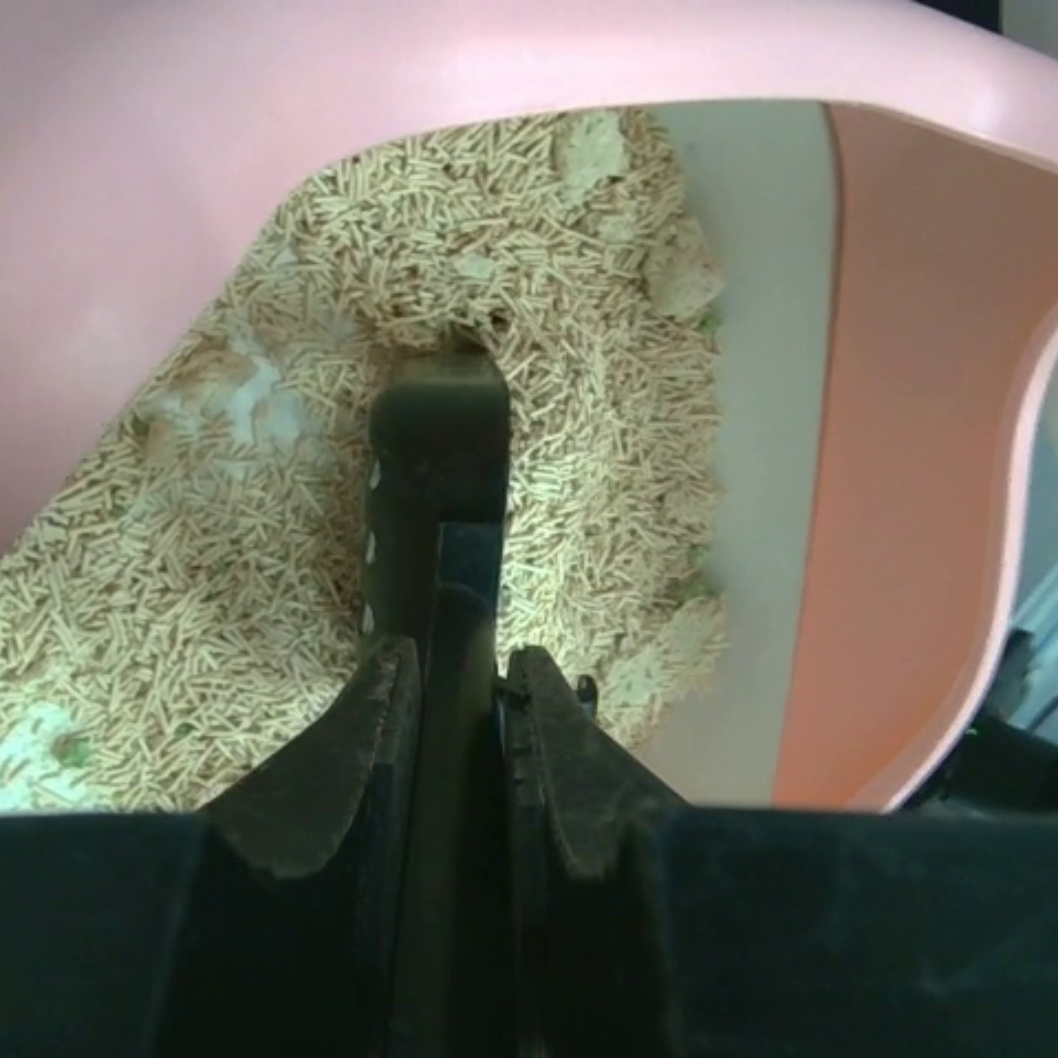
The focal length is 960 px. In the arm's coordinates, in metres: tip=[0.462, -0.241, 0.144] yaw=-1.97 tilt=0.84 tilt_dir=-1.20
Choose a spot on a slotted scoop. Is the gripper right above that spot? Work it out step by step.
Slotted scoop: pixel (437, 441)
Spot straight below the gripper: (185, 500)
Gap right in the image ≈ 0.020 m
Gap up in the image ≈ 0.024 m
Image right, in the arm's axes = (cos(yaw), sin(yaw)) = (cos(-1.97), sin(-1.97)) = (-0.389, -0.921)
Image up, in the arm's axes = (-sin(yaw), cos(yaw)) = (0.921, -0.389)
Move = gap right * image right + gap up * image up = 0.020 * (-0.389, -0.921) + 0.024 * (0.921, -0.389) = (0.014, -0.028) m
Target = tip + move = (0.462, -0.241) + (0.014, -0.028) = (0.476, -0.269) m
Distance to move = sqrt(0.014^2 + (-0.028)^2) = 0.031 m
Lined up (within 0.02 m)? 0.031 >= 0.02, so no
